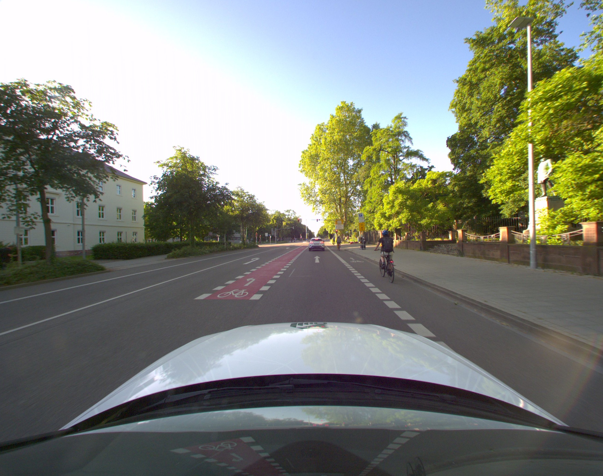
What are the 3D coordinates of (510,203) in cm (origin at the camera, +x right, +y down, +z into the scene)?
(2186, -344, 2406)

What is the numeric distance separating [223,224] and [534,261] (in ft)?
104

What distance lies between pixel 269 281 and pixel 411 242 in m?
15.6

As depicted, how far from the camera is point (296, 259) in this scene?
50.8ft

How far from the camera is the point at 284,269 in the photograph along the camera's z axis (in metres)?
10.9

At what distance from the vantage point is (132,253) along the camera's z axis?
2306 cm

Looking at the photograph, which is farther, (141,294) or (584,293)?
(141,294)

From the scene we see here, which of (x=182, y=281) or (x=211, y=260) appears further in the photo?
(x=211, y=260)

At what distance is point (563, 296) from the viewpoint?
4751 millimetres

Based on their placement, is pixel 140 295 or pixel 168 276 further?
pixel 168 276

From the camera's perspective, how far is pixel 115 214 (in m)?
38.1

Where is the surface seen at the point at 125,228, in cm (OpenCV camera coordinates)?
(-3189, -140, 3993)

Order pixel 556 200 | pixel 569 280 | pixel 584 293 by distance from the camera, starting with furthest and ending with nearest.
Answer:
pixel 556 200 > pixel 569 280 > pixel 584 293

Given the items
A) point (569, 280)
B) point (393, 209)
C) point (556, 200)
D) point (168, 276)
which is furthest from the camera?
point (393, 209)

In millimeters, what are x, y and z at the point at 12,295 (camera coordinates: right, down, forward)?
(-9782, 1936, 7532)

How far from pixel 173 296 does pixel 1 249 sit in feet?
47.5

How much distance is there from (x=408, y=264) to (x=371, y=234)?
82.1 ft

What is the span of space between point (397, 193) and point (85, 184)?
21.3 metres

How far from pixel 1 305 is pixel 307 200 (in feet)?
150

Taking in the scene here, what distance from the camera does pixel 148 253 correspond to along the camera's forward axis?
25465 mm

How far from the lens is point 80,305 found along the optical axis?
551 cm

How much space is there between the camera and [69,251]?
3071 cm

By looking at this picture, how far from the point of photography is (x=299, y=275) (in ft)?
29.4
